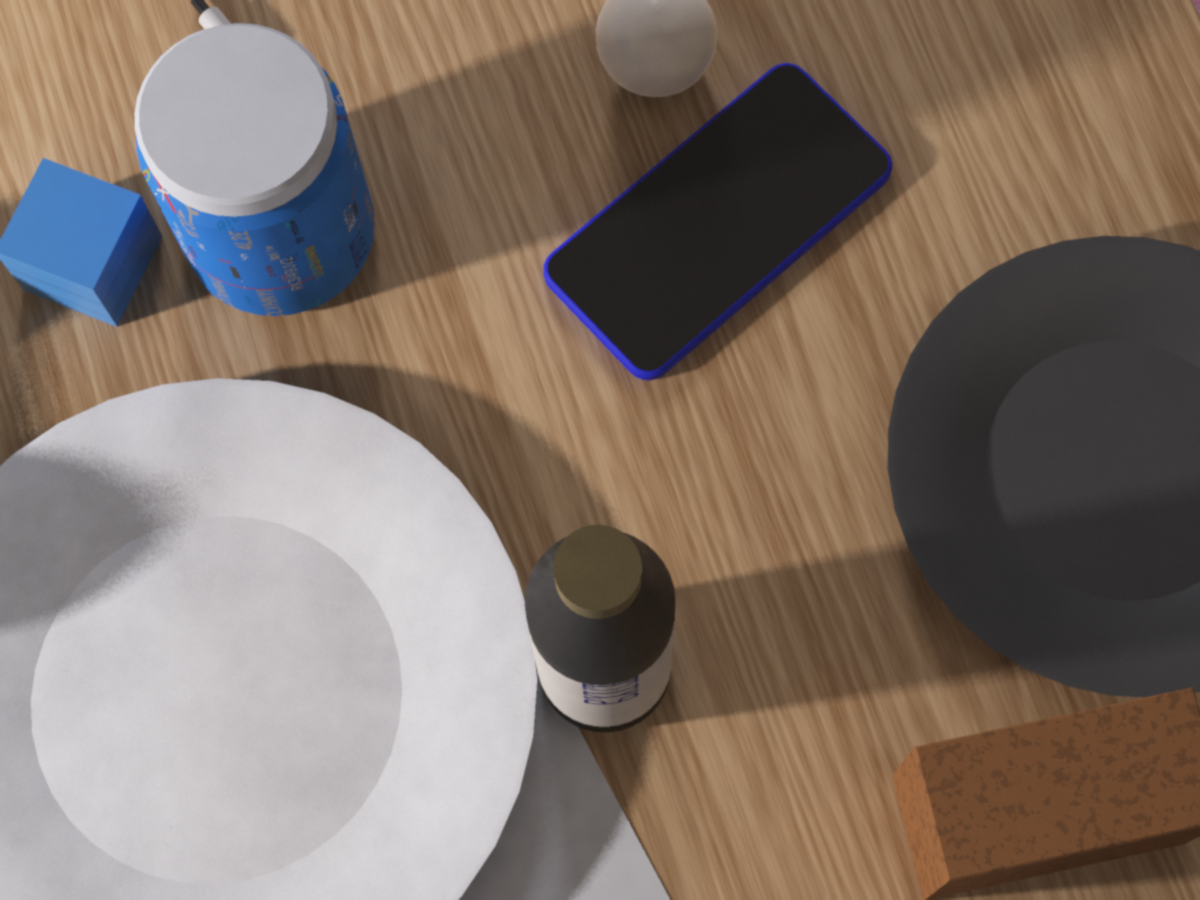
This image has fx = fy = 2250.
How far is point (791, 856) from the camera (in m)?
0.904
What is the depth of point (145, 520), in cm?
94.2
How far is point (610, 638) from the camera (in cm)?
78.6
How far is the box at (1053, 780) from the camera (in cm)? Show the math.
True size ≈ 5.9 cm
Edge pixels: (1041, 720), (1072, 867)
Size in pixels = √((1072 − 1041)² + (867 − 720)²) = 150 px
Depth = focal length × true size / size in pixels = 2250 × 5.9 / 150 = 88.5 cm
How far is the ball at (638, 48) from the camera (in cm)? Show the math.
True size ≈ 5.1 cm
Edge pixels: (597, 48), (715, 48)
Size in pixels = 715 − 597 = 118 px
Depth = focal length × true size / size in pixels = 2250 × 5.1 / 118 = 97.2 cm
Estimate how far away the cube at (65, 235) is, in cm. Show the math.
True size ≈ 6.2 cm
Edge pixels: (13, 215), (146, 267)
Size in pixels = √((146 − 13)² + (267 − 215)²) = 143 px
Depth = focal length × true size / size in pixels = 2250 × 6.2 / 143 = 97.6 cm
